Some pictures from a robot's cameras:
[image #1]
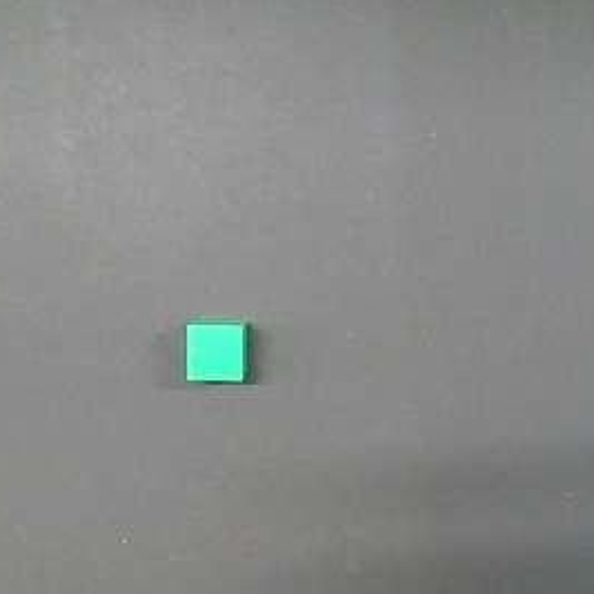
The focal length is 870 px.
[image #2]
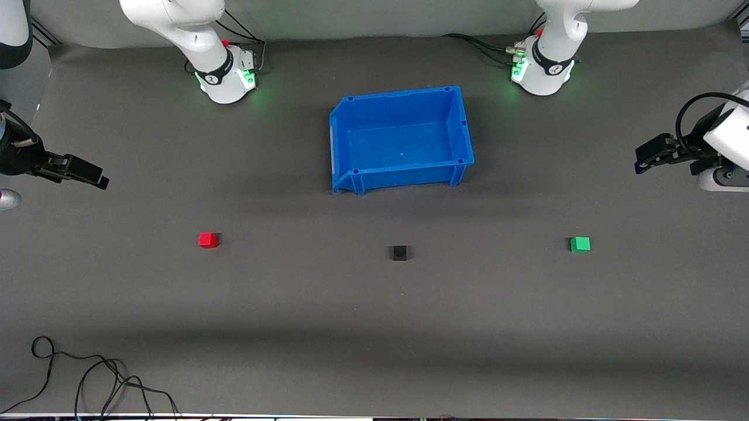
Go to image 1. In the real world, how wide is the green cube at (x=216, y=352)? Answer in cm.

4.0 centimeters

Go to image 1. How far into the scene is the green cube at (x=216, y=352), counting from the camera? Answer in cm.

54.9 centimeters

